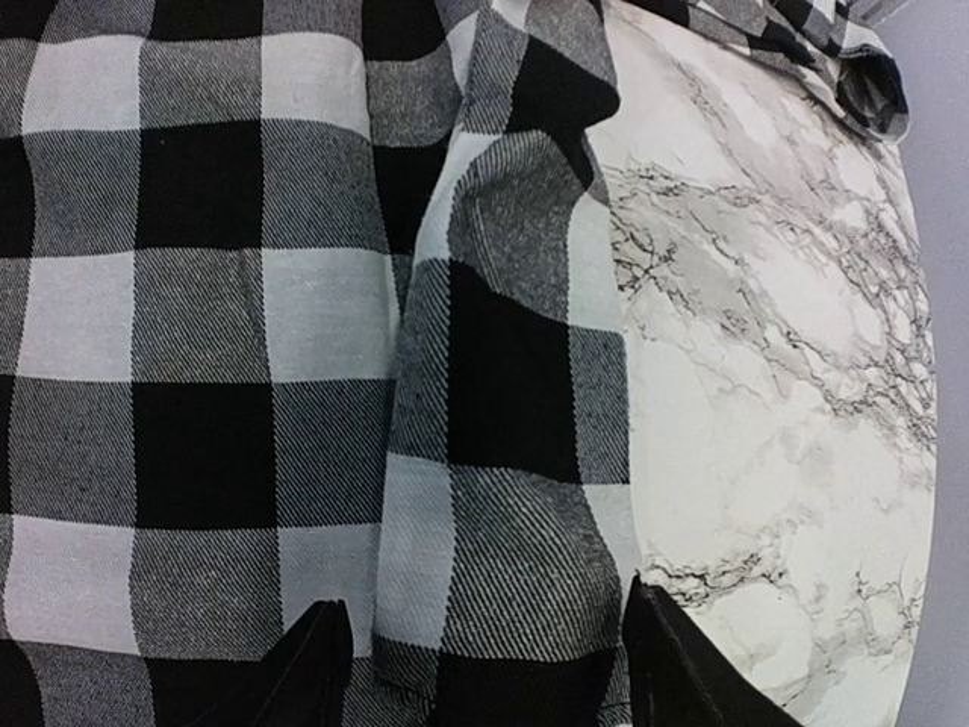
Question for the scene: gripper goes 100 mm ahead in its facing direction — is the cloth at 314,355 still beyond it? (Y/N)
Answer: N.
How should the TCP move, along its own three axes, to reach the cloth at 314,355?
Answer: Go 44 mm to the left, 28 mm up and 65 mm forward.
